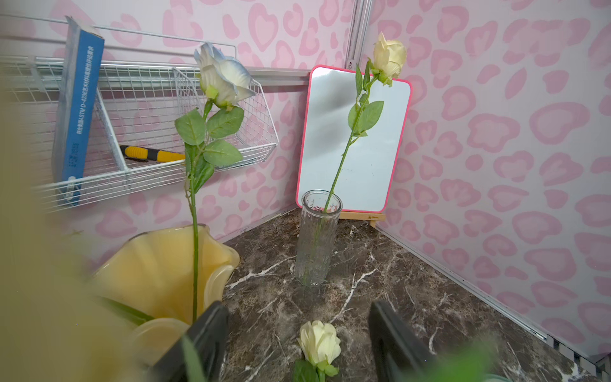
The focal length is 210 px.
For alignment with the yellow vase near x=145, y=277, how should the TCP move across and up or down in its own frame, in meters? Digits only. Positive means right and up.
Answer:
[-0.182, -0.114]
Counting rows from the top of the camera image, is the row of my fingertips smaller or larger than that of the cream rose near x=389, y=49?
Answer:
larger
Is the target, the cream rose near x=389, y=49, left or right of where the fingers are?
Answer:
right
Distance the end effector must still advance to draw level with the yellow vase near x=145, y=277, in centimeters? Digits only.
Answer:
12.1
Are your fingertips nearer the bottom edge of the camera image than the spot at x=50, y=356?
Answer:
no
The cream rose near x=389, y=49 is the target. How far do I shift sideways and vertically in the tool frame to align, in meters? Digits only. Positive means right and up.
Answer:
[0.160, 0.125]
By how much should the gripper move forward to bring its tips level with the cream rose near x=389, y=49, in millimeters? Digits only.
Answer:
376
